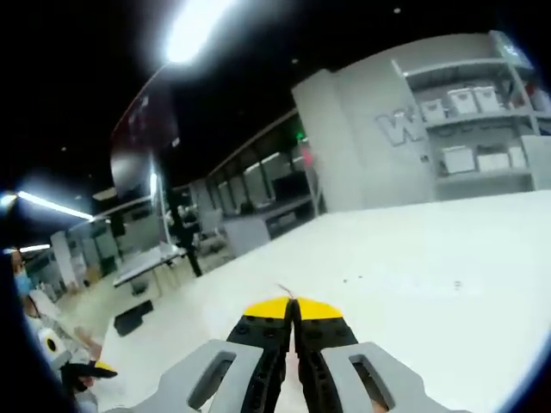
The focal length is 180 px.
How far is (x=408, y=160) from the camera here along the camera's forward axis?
2.315 m

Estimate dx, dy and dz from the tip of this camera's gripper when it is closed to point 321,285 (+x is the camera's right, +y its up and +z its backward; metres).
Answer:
(0.063, -0.103, -0.252)

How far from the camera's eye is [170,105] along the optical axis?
1.246 feet

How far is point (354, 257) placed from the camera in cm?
45.9

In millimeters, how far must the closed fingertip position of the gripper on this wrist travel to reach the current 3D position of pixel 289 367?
162

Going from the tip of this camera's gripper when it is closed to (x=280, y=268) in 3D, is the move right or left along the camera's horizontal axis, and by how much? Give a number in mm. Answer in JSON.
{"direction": "left", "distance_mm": 35}

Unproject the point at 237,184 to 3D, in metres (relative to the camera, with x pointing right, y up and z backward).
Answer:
(-1.419, 0.820, -4.901)

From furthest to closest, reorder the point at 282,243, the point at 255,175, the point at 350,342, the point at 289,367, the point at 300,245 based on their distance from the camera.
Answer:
1. the point at 255,175
2. the point at 282,243
3. the point at 300,245
4. the point at 289,367
5. the point at 350,342

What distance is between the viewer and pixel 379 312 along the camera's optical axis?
23.6cm

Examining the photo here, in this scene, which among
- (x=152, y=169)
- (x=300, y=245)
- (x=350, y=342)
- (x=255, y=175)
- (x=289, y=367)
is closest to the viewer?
(x=350, y=342)

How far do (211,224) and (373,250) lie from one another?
359.3 cm

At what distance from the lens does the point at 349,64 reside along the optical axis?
7.493 feet

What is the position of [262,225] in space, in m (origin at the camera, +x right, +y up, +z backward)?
(-0.332, -0.152, -2.316)

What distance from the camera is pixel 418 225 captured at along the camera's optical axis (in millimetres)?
494

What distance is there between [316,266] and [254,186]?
4.315 m

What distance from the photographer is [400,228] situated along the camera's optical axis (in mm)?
534

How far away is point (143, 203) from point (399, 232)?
5386mm

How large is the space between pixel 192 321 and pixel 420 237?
24.90 inches

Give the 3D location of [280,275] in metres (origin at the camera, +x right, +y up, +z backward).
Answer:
(-0.022, -0.172, -0.487)

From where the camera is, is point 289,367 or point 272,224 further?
point 272,224

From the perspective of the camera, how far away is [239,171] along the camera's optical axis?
15.556 feet

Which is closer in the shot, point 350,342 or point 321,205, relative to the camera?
point 350,342

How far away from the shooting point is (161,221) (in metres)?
0.498

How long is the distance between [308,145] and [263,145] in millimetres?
1505

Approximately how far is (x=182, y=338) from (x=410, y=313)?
1.391ft

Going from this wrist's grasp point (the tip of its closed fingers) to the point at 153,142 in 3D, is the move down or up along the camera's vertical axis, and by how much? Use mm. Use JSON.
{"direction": "up", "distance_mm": 288}

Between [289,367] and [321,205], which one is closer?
[289,367]
